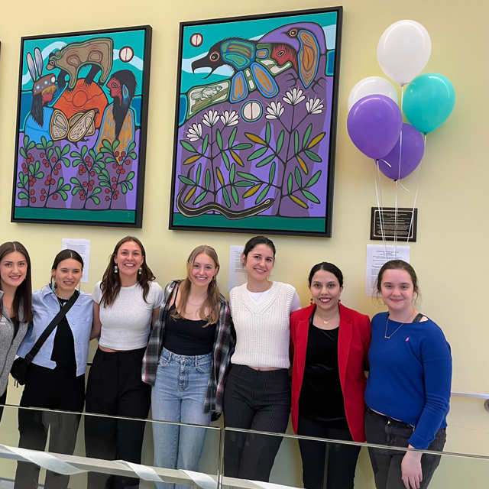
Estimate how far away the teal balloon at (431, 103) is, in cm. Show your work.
Opposite edges: (426, 73), (426, 133)
Actual size ≈ 29.7 cm
Size in the image = 133 - 73 = 60 px
Focal length ≈ 510 px
Depth = focal length · actual size / size in the image = 510 · 29.7 / 60 = 252.4 cm
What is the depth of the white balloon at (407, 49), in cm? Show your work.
Opposite edges: (402, 20), (402, 86)
Actual size ≈ 31.3 cm
Size in the image = 86 - 20 = 66 px
Depth = focal length · actual size / size in the image = 510 · 31.3 / 66 = 241.9 cm
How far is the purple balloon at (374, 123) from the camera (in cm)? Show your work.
Opposite edges: (375, 94), (375, 159)
Actual size ≈ 30.7 cm
Size in the image = 159 - 94 = 65 px
Depth = focal length · actual size / size in the image = 510 · 30.7 / 65 = 240.9 cm
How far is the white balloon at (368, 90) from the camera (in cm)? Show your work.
Opposite edges: (347, 99), (397, 92)
Actual size ≈ 25.2 cm
Size in the image = √((397 - 347)² + (99 - 92)²) = 50 px
Depth = focal length · actual size / size in the image = 510 · 25.2 / 50 = 257.0 cm
